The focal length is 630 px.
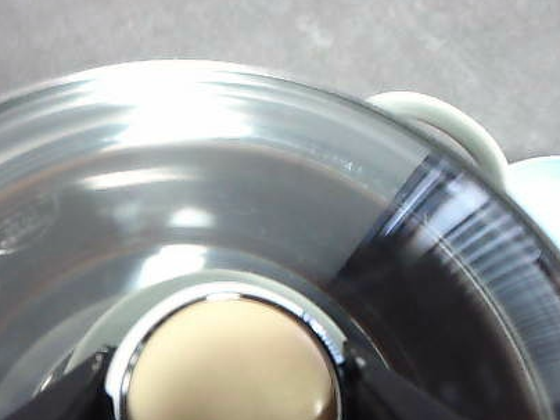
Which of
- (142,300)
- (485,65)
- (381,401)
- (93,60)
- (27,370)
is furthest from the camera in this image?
(485,65)

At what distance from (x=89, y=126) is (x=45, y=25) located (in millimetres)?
220

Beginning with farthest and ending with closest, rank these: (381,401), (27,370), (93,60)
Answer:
(93,60), (27,370), (381,401)

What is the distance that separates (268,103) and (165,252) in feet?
0.200

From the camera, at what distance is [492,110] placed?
16.47 inches

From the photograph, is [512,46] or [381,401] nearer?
[381,401]

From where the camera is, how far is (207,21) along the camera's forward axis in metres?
0.409

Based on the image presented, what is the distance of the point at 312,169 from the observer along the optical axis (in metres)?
0.213

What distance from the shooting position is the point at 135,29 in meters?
0.394

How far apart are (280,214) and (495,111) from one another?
0.838ft

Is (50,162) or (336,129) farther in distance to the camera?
(336,129)

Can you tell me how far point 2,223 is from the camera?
0.184 meters

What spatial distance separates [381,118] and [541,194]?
19.9 centimetres

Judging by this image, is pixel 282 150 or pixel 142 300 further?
pixel 282 150

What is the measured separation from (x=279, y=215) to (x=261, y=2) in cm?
25.5

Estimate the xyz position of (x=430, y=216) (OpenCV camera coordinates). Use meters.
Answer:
(0.049, 0.002, 0.212)

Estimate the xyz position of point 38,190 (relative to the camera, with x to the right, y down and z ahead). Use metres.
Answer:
(-0.074, -0.006, 0.189)

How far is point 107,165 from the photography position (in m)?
0.199

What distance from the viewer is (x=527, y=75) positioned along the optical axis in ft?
1.435

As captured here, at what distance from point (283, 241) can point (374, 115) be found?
0.176 ft

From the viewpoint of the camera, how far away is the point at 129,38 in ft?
1.281

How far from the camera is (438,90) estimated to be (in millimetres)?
418

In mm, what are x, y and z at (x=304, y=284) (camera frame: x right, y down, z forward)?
(8, 25, 213)
